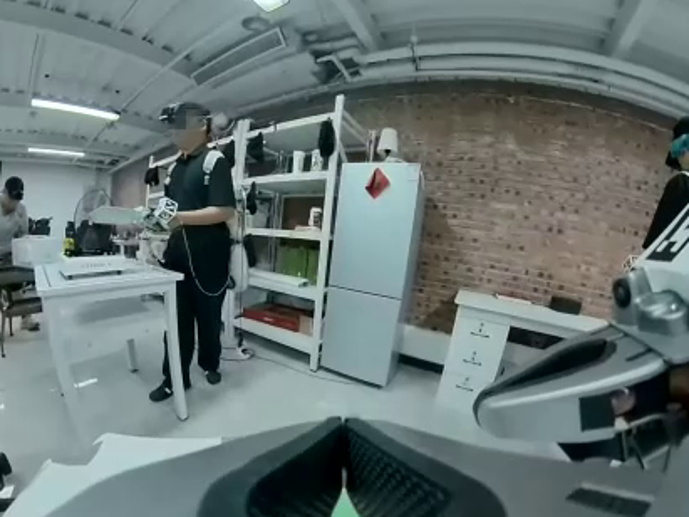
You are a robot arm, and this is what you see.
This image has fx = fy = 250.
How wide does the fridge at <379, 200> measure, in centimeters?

54.1 cm.

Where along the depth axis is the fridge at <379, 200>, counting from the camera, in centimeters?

149.4 cm.

